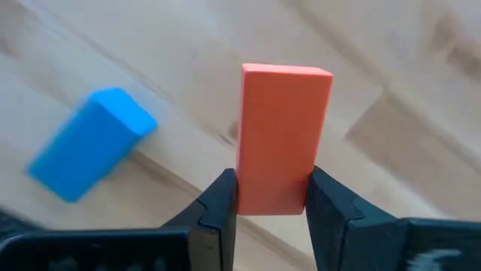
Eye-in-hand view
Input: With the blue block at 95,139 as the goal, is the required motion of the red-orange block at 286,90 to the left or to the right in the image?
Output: left
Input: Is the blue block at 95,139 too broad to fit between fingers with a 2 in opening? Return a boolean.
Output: false
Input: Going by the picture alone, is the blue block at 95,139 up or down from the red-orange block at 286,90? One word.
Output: down
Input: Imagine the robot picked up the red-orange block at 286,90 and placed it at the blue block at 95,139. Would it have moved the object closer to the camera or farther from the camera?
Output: farther
